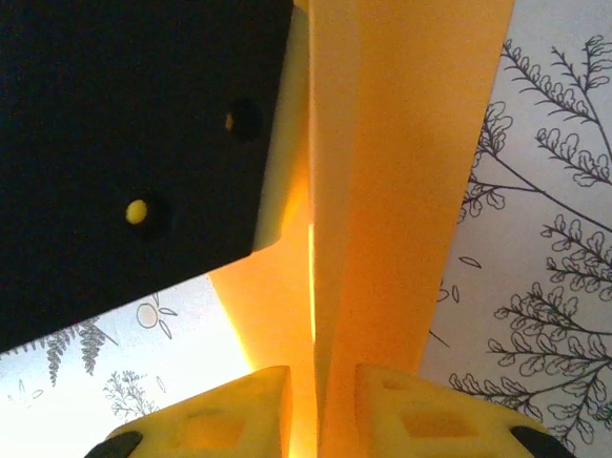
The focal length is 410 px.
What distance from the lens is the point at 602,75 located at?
0.272 feet

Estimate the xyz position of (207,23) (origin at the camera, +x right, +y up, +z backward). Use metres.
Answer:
(-0.011, 0.023, -0.047)

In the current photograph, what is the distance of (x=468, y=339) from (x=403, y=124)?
0.052 metres

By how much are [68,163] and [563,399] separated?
0.322 feet

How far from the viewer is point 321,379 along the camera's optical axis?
8.7 cm

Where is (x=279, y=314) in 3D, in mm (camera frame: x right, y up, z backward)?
(-7, -23, -109)

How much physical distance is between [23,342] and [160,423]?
0.111 ft

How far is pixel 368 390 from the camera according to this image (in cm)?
7.6

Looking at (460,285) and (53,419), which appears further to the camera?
(53,419)

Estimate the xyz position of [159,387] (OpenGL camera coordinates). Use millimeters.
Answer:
(-45, -49, -128)

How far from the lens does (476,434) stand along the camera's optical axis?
61 mm

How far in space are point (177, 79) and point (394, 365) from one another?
7.9 cm

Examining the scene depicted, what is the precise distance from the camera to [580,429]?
82mm

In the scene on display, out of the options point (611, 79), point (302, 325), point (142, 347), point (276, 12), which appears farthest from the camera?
point (142, 347)

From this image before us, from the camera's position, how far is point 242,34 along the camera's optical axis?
0.050m

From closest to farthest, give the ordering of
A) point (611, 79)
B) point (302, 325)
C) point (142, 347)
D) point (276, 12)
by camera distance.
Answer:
point (276, 12), point (611, 79), point (302, 325), point (142, 347)

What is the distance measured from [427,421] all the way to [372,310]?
30mm

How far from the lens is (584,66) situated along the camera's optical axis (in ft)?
0.277

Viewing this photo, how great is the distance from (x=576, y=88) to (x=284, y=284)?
81 mm

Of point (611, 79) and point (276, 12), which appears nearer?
point (276, 12)

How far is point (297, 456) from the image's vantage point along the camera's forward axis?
107 mm

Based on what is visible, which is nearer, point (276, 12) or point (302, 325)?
point (276, 12)

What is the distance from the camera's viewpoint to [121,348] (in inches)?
5.30
